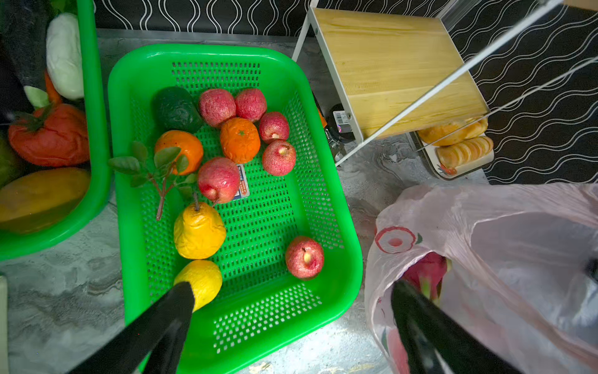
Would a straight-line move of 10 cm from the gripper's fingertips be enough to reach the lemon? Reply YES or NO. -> NO.
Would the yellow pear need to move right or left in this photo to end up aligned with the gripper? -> Right.
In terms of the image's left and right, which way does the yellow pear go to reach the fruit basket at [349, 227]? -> Right.
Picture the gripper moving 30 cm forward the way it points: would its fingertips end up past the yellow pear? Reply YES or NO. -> YES.
